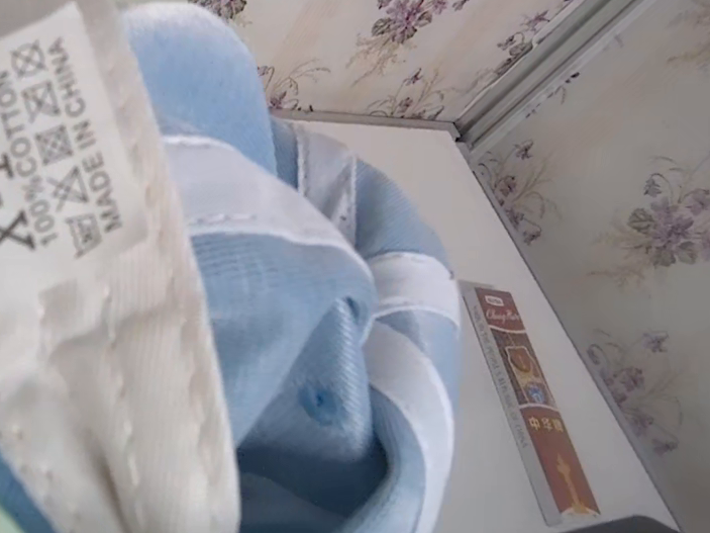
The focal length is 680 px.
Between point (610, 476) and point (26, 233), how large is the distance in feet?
2.368

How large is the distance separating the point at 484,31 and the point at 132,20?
76.2 cm

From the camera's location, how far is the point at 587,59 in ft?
2.799

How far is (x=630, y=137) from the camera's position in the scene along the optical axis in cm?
84.0

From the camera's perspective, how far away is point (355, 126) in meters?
0.767

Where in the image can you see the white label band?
(61, 240)

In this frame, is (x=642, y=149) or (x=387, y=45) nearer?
(x=387, y=45)

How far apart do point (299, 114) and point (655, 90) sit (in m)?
0.364

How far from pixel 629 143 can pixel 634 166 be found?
24mm

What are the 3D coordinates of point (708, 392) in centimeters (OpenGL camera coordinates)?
(32.3, -10.6, -82.2)

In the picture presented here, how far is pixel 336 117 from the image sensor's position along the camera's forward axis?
0.801 metres

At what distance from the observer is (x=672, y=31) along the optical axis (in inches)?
31.40

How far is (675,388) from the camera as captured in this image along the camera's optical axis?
0.839 metres

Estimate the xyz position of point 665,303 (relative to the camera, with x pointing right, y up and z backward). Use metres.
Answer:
(0.298, -0.028, -0.838)

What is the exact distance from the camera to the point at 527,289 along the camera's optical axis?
0.796 metres

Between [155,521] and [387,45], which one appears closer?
[155,521]

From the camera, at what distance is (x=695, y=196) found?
2.647 feet
